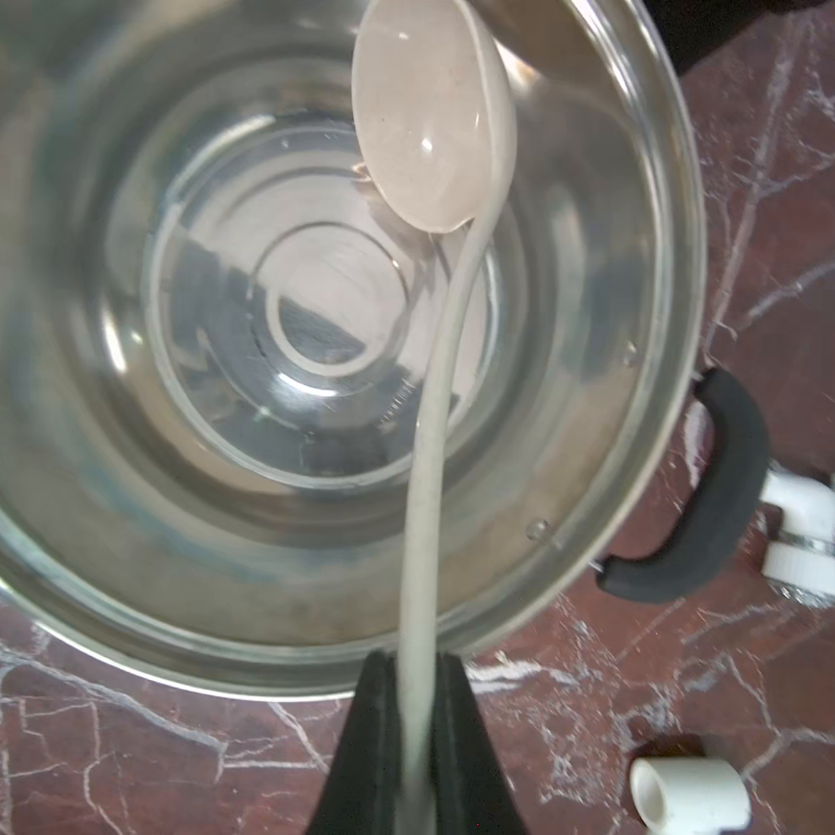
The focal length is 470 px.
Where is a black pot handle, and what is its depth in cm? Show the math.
Location: (657, 578)
Endpoints: (644, 602), (752, 399)
Size in the image = sqrt((752 - 644)^2 + (602 - 399)^2) = 230 px
Real size ≈ 7.7 cm
Depth = focal length * real size / size in the image = 470 * 7.7 / 230 = 15.7 cm
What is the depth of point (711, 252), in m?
0.293
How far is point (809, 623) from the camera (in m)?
0.330
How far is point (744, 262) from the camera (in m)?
0.298
